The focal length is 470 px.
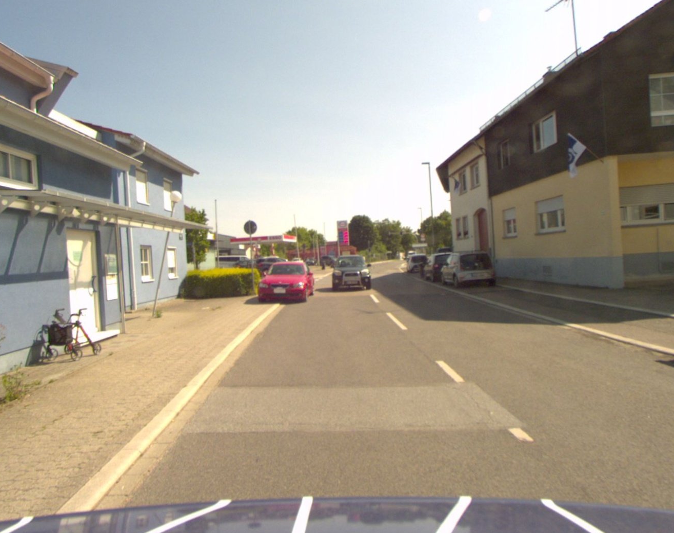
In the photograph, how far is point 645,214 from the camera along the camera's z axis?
20.4m

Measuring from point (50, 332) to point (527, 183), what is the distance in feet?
61.4

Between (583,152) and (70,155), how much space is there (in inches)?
566

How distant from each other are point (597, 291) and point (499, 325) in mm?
6739

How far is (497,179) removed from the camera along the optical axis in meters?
23.5

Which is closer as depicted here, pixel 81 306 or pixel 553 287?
pixel 81 306

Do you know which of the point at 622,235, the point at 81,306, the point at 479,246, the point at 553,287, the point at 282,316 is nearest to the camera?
the point at 81,306

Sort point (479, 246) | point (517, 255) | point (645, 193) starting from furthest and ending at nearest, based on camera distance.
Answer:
1. point (479, 246)
2. point (517, 255)
3. point (645, 193)

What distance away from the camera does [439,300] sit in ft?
55.6

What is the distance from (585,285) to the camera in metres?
16.5

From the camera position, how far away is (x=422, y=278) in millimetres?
29171

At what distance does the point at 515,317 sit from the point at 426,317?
2.18 meters

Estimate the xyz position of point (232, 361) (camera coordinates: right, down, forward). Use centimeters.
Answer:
(-179, 160, 780)

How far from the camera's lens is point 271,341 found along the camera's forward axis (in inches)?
386

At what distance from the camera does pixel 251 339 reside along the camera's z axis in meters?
9.88

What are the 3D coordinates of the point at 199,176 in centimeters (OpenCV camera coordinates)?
(-628, -401, 2062)

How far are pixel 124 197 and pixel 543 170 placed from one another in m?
15.6

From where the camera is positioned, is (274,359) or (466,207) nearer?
(274,359)

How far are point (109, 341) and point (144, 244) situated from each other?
7.56 m

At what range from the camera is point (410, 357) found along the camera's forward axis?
7.82 metres

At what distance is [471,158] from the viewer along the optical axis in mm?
27440

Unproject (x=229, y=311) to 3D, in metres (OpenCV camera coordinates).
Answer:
(-3.55, 1.46, 14.94)

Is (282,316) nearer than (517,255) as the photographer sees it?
Yes
